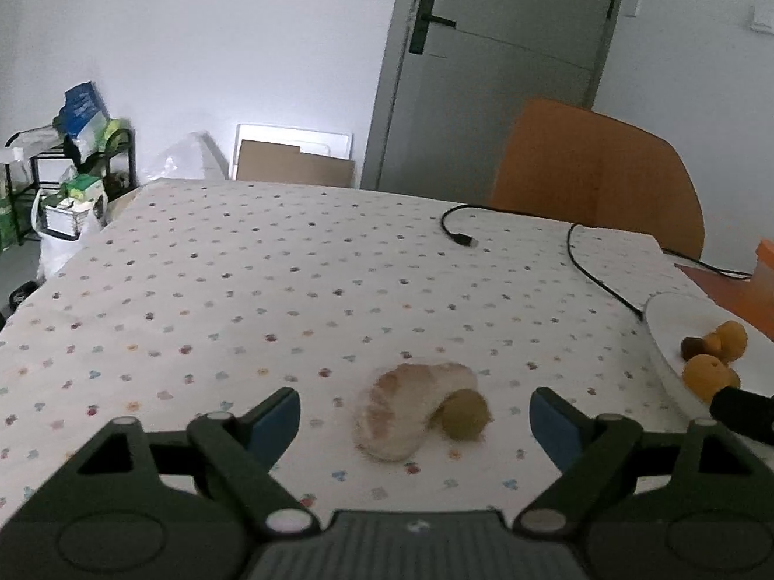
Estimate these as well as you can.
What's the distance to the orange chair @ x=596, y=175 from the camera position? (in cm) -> 76.2 centimetres
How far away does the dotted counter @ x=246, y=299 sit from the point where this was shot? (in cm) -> 29.3 centimetres
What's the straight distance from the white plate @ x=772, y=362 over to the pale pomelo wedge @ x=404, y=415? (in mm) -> 371 millimetres
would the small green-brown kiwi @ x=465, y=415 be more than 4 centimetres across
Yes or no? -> No
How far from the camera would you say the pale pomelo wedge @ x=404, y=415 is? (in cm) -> 22.0 centimetres
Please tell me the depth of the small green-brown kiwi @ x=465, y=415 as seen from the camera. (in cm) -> 22.3 centimetres
